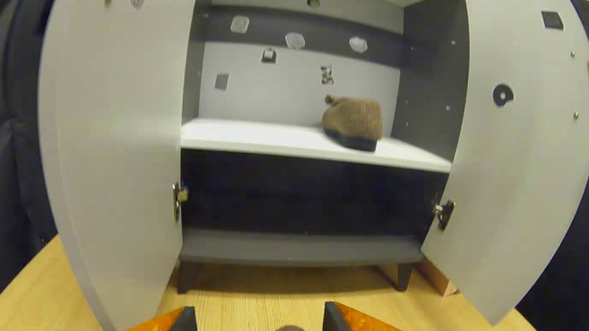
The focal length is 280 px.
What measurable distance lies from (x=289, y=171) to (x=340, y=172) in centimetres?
13.1

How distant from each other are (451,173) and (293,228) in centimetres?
34.0

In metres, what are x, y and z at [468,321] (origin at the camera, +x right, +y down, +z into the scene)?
(0.433, 0.398, 0.450)

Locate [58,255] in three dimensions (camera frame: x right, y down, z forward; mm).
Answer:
(-600, 253, 468)

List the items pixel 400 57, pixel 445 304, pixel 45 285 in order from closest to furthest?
1. pixel 45 285
2. pixel 445 304
3. pixel 400 57

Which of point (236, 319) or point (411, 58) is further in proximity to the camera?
point (411, 58)

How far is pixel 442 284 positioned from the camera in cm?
55.3

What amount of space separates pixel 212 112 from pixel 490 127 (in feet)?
1.977

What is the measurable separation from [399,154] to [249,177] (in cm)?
36.4

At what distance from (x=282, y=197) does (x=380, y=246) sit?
10.56 inches

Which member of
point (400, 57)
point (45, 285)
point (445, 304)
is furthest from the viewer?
point (400, 57)

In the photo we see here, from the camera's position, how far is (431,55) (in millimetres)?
532

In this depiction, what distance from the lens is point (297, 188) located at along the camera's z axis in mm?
688

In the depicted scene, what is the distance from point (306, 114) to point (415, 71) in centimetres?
31.2

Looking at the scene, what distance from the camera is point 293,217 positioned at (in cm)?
55.8

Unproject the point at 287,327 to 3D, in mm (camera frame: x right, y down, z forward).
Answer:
(-4, 295, 370)

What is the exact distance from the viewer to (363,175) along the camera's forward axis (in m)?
0.705

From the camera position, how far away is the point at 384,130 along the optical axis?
0.718 m

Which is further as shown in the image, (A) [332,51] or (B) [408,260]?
(A) [332,51]

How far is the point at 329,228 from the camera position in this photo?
0.545m

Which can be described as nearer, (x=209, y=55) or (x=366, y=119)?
(x=366, y=119)

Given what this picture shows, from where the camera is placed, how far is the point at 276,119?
0.667 metres
